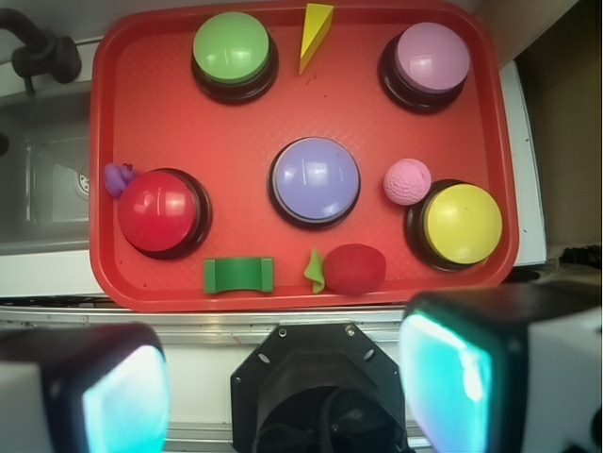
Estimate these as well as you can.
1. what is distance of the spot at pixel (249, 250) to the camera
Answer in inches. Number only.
12.4
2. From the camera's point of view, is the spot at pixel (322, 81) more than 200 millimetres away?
Yes.
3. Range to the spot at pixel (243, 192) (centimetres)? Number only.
31.8
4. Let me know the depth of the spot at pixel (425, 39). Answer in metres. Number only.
0.292
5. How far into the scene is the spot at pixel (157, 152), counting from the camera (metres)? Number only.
0.320
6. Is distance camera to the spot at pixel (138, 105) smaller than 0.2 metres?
No.
